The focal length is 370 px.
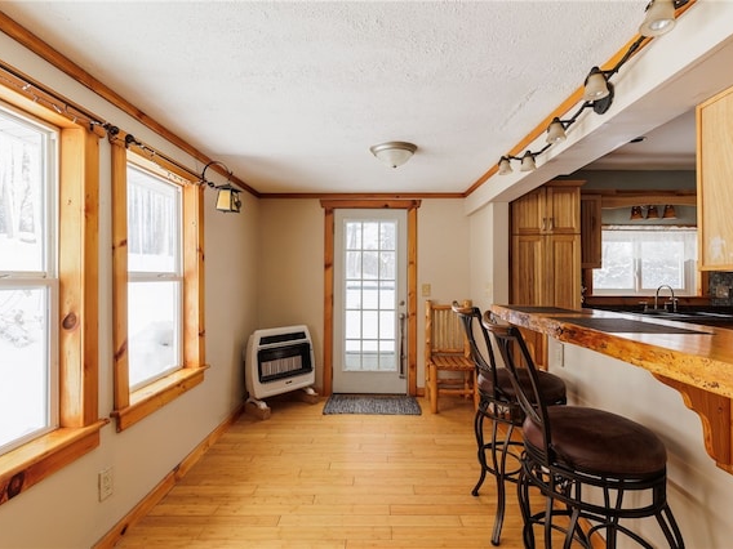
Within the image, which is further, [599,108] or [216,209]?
[216,209]

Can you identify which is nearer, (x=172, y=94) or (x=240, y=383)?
(x=172, y=94)

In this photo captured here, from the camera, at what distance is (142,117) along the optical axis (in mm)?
2037

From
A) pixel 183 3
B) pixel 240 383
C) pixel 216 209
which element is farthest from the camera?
pixel 240 383

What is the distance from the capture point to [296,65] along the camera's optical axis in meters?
1.54

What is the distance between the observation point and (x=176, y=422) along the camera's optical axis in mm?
2395

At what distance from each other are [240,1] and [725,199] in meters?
1.69

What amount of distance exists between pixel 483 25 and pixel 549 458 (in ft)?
4.91

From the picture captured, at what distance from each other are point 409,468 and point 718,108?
2427mm

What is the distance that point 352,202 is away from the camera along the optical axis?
398cm

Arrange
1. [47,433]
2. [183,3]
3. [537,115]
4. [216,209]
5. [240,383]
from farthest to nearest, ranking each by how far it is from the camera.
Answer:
[240,383], [216,209], [537,115], [47,433], [183,3]

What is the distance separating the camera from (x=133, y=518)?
1.95m

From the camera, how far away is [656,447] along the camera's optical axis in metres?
1.17

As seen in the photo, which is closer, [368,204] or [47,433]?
[47,433]

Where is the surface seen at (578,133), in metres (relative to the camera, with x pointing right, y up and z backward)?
(1.03, 0.69, -1.79)

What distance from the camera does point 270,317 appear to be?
407 centimetres

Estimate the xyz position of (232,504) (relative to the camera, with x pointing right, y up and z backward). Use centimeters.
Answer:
(-76, -131, -213)

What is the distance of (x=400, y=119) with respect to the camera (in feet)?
6.82

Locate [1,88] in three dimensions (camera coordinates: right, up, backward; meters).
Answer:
(-1.26, 0.64, -1.31)

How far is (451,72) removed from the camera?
5.21 feet

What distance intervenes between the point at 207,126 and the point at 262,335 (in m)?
1.92

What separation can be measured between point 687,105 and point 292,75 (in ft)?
5.14

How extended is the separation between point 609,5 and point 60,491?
8.78 ft
